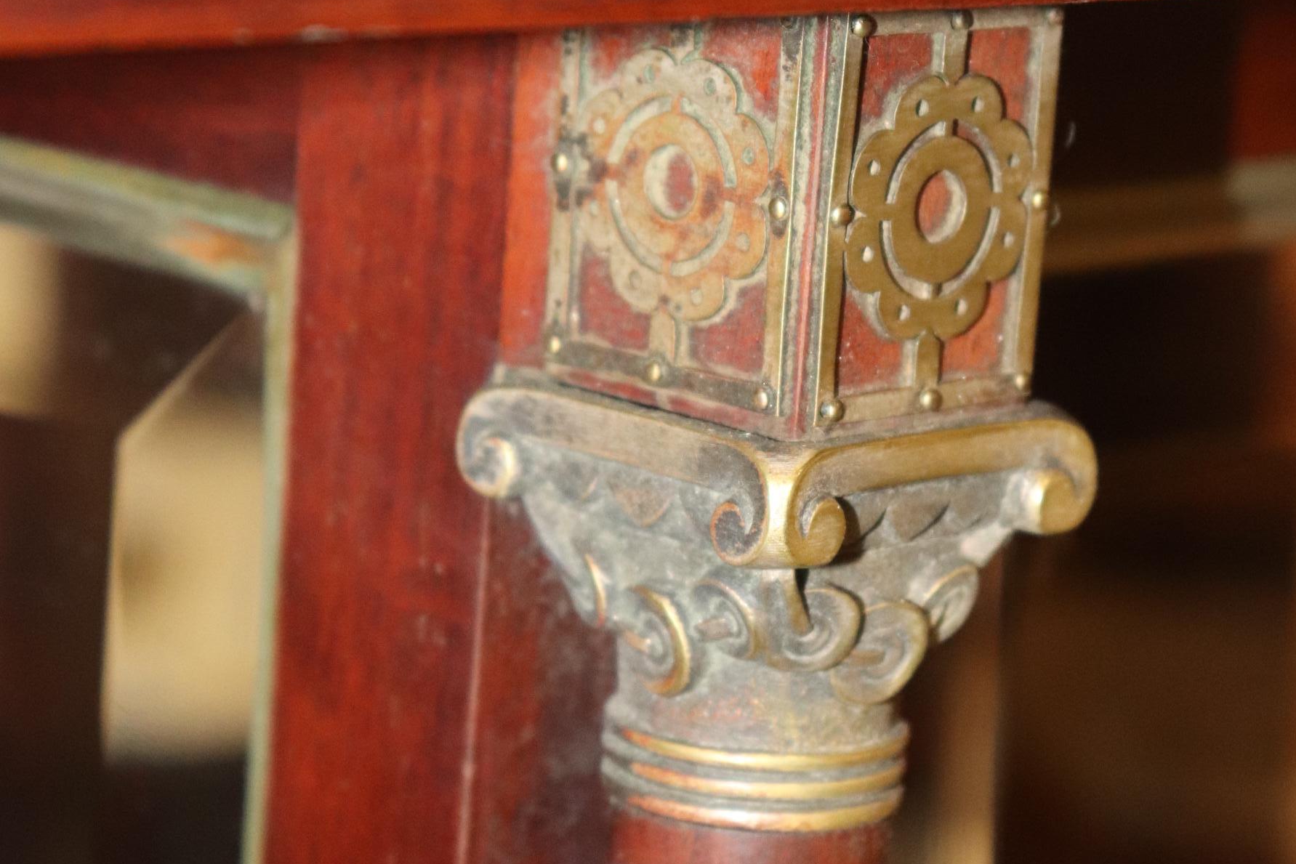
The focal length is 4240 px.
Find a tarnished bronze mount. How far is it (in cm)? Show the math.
Pixel: (757, 587)
Edge pixels: (467, 479), (1077, 522)
Span in pixels = √((1077 − 467)² + (522 − 479)²) = 612 px
Physical span ≈ 6.1 cm
Depth = focal length × physical span ÷ span in pixels = 4240 × 6.1 ÷ 612 = 42.3 cm
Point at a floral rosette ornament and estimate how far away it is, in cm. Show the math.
Pixel: (675, 184)
Edge pixels: (660, 49), (688, 321)
Span in pixels = √((688 − 660)² + (321 − 49)²) = 273 px
Physical span ≈ 2.7 cm
Depth = focal length × physical span ÷ span in pixels = 4240 × 2.7 ÷ 273 = 41.9 cm
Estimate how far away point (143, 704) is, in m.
0.480
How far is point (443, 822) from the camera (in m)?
0.444
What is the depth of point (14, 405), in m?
0.489
